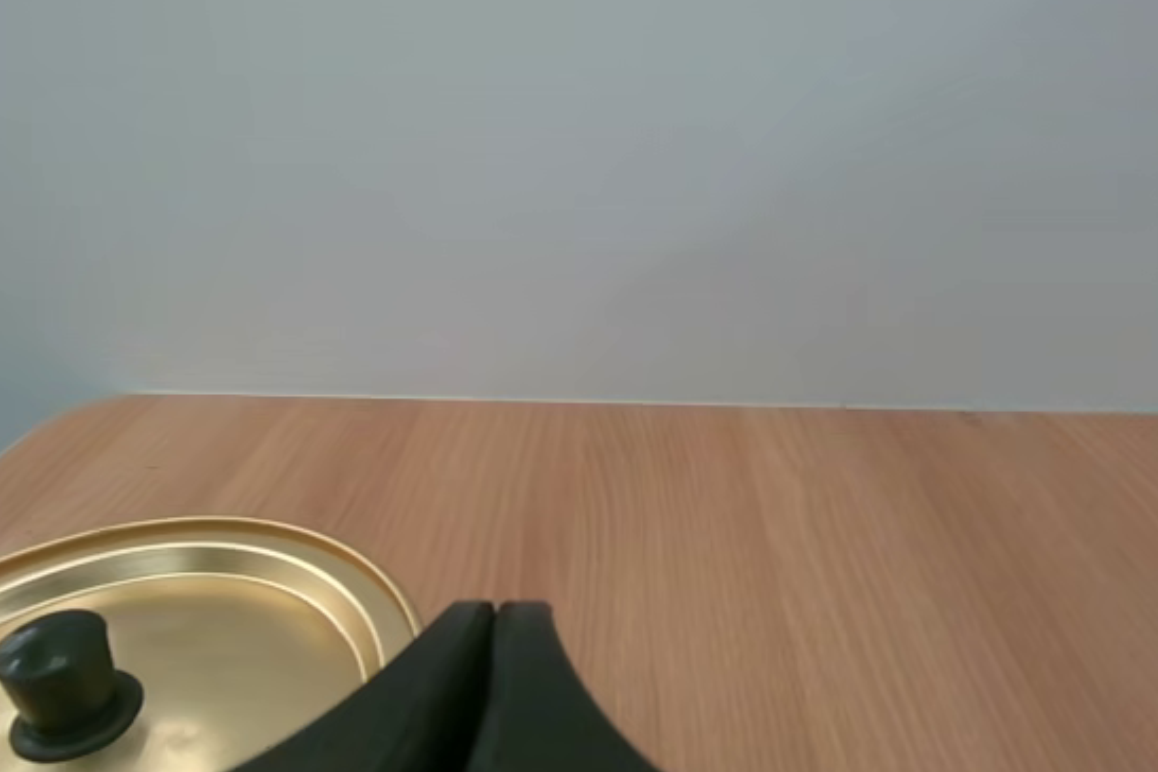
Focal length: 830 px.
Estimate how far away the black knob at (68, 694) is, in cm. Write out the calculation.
Actual size ≈ 3.2 cm
Edge pixels: (40, 618), (89, 752)
Size in pixels = √((89 - 40)² + (752 - 618)²) = 143 px
Depth = focal length · actual size / size in pixels = 830 · 3.2 / 143 = 18.6 cm
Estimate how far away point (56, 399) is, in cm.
53.1
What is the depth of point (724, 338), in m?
0.482
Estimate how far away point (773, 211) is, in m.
0.444
